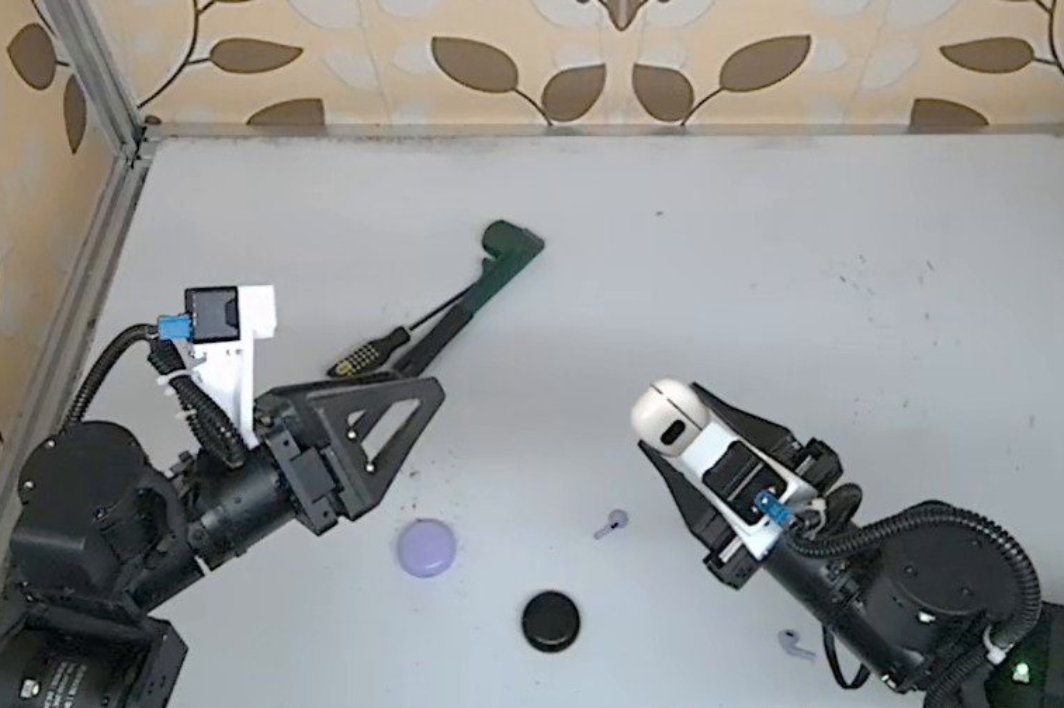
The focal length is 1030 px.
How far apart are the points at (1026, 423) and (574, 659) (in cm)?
48.1
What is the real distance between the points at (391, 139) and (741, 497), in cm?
80.0
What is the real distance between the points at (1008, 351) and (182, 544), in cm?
81.7
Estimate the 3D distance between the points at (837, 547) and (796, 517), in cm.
8.4
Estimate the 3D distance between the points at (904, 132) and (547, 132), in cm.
42.8
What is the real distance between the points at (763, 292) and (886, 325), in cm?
12.7
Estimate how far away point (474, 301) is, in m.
1.069
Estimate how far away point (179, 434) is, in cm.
56.6
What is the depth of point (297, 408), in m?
0.586
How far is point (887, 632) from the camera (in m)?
0.522
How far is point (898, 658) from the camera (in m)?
0.553
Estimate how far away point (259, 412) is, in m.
0.597
